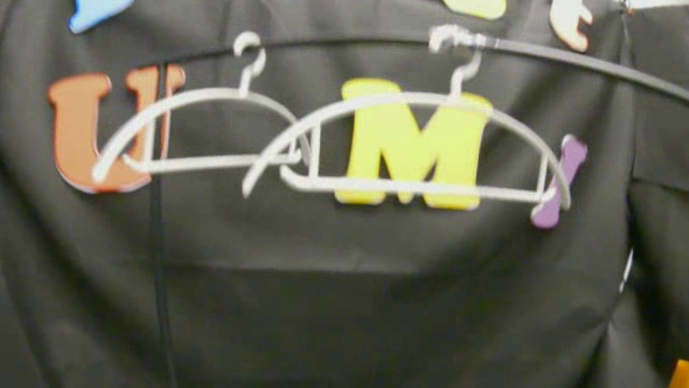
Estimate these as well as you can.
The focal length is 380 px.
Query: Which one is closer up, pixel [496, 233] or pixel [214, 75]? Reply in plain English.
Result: Closer: pixel [214, 75]
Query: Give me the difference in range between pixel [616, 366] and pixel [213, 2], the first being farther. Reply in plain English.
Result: It's 13.2 cm farther away.
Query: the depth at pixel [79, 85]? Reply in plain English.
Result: Around 58.3 cm.
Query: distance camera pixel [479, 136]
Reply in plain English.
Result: Somewhere near 74.4 cm.
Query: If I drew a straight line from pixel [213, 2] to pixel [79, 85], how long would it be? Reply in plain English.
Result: About 31.8 cm, straight-line.
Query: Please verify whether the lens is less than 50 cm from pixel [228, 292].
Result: nope
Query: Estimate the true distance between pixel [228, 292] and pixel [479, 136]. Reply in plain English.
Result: ~63.7 cm
